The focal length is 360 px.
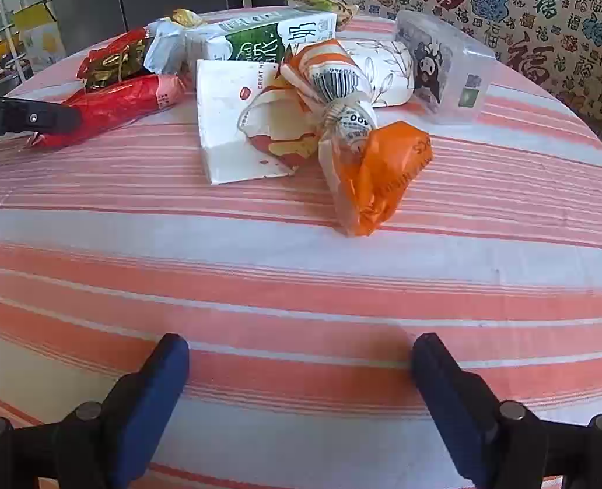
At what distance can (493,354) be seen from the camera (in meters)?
0.118

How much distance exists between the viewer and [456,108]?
0.203 m

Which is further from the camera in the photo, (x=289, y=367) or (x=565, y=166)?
(x=565, y=166)

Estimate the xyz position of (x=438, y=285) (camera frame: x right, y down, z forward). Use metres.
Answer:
(0.056, 0.017, 0.139)

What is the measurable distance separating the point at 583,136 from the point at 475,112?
0.353 ft

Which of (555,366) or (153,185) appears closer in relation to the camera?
(555,366)

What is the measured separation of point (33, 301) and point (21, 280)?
0.068 feet

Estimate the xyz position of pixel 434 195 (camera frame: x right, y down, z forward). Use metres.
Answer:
(0.067, -0.024, 0.170)

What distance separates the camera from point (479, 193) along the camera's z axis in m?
0.168

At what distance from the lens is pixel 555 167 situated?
179 millimetres

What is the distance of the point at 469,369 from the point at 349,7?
291mm

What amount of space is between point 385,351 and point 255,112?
0.449 feet

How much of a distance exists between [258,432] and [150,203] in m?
0.126

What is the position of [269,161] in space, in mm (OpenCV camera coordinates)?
(-16, -43, 181)

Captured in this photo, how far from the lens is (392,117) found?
0.704ft

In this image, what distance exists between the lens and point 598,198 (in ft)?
0.535

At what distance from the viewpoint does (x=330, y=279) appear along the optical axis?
0.471 feet

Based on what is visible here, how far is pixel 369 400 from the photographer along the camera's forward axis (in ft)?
0.372

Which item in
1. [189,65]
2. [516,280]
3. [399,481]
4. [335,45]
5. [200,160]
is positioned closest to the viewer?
[399,481]

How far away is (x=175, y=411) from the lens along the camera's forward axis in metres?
0.114

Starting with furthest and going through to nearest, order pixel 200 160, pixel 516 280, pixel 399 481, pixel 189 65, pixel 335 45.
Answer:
1. pixel 189 65
2. pixel 200 160
3. pixel 335 45
4. pixel 516 280
5. pixel 399 481

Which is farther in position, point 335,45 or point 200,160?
point 200,160

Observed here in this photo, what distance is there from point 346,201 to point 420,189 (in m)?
0.052
